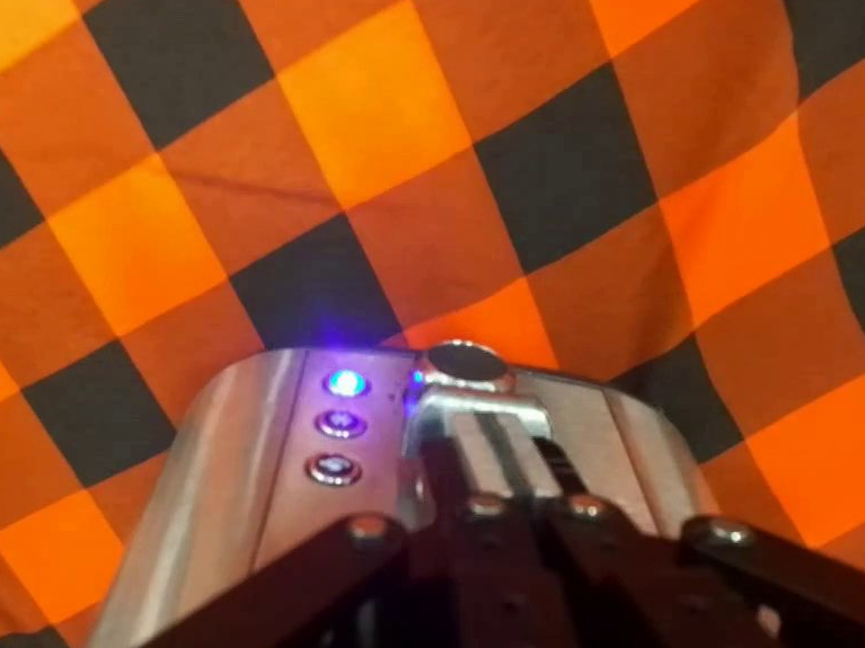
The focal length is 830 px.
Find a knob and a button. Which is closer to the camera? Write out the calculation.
Knob: at (466, 363), depth: about 19.4 cm
Button: at (345, 382), depth: about 22.0 cm
Comparison: 19.4 < 22.0
Answer: knob
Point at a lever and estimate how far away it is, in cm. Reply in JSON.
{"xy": [488, 402], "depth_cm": 17.5}
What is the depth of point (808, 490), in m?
0.254
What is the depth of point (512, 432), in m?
0.158
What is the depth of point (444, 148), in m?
0.229
